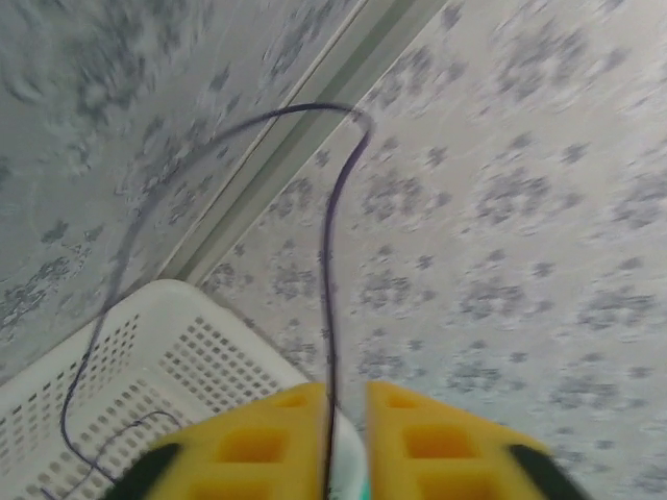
[request] If I flick the white basket seen at (172, 353) sideways toward whichever left-or-right border of the image is closest, does it go right or left?
[reply] left
[request] If you had to nudge the wallpaper seen at (501, 268) out of the gripper's reach, which direction, left or right, in the camera frame would you nudge it?
[reply] right
